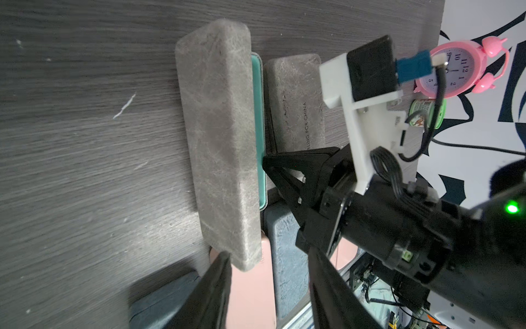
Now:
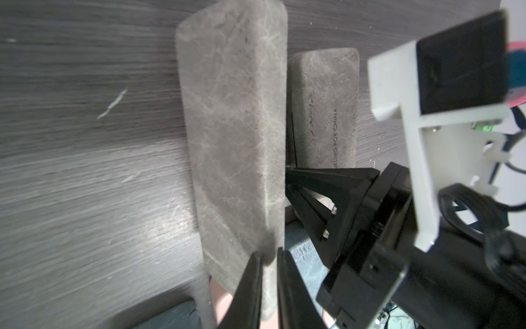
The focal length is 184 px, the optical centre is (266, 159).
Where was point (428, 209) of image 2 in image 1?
[361, 165]
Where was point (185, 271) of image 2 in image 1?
[188, 245]
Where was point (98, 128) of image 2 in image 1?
[114, 125]
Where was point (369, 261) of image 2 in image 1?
[323, 200]
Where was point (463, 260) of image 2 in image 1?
[384, 197]
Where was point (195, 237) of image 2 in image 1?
[195, 215]
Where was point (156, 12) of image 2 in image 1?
[157, 32]
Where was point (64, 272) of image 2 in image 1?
[89, 246]
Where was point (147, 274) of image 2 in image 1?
[157, 248]
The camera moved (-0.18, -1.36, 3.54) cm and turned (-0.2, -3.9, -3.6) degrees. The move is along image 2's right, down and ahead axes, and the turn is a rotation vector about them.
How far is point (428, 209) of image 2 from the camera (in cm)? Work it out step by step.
In image 1: (361, 165)
Lens distortion: small
Corrected for the turn = (361, 165) rotated by (0.2, 3.9, 3.6) degrees = (377, 171)
Disparity in x = 377 − 428 = -51 px
Pixels from centre = 377 − 266 = 111 px
Depth = (focal length × move right − pixels from centre × move ahead) ÷ disparity = (184 × (-0.18) − 111 × 3.54) ÷ (-51) = (-33.12 − 392.94) ÷ (-51) = -426.06 ÷ (-51) = 8.4 cm
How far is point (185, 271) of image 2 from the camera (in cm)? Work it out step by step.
In image 1: (188, 245)
Lens distortion: small, but non-square pixels can throw off triangulation
Estimated depth ≈ 16.3 cm
